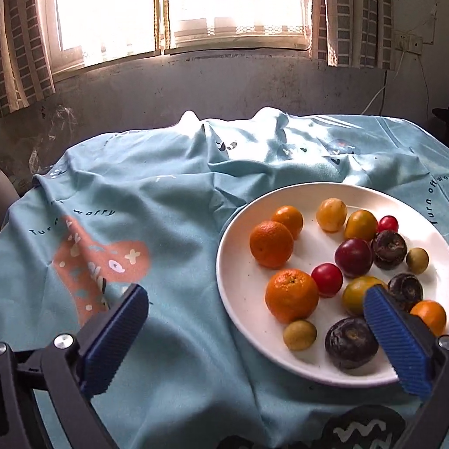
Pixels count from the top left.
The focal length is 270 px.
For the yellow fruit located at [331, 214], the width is 3 cm.
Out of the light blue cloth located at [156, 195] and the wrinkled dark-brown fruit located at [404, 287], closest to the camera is the wrinkled dark-brown fruit.
